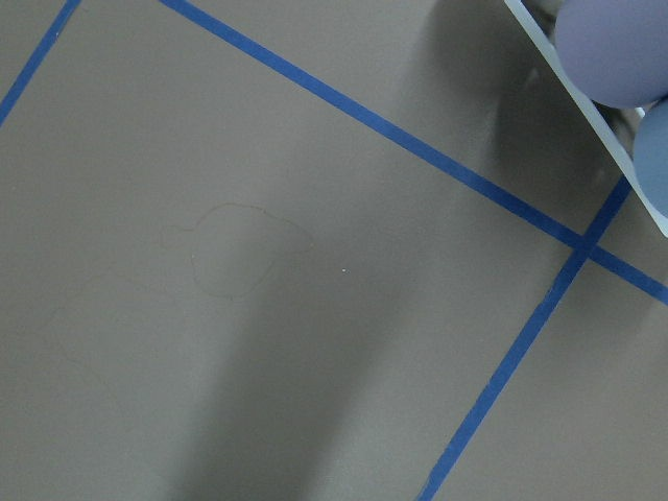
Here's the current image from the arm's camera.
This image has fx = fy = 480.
- At what distance from the camera does point 346,458 appear? Reply in plain English.
- The photo places point 346,458 at a depth of 322 mm.
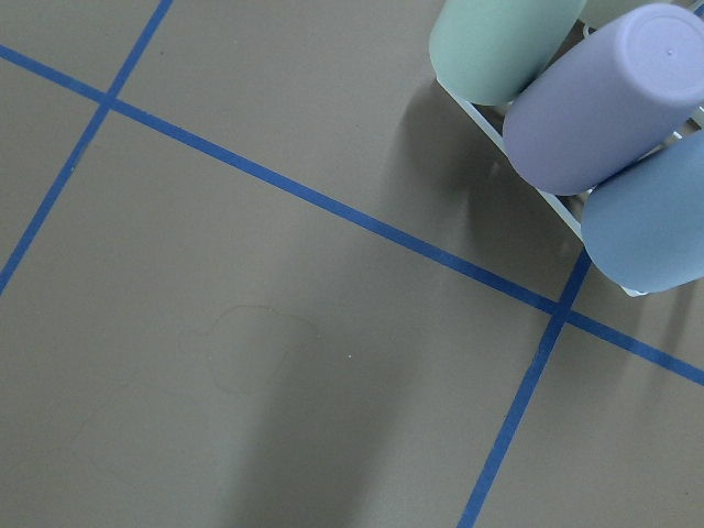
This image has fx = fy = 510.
- At what distance from the camera does point 150,406 appear? Reply in plain English.
- The photo places point 150,406 at a depth of 382 mm.
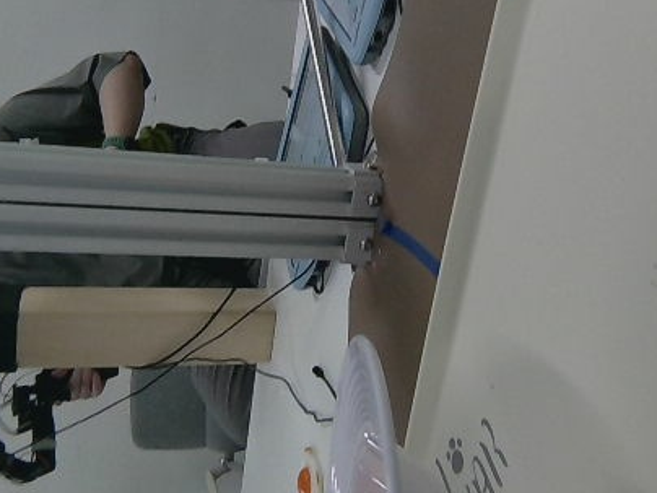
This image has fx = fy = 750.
- At what distance from the camera does point 265,394 appear? Reply in plain English.
- The photo places point 265,394 at a depth of 1284 mm.
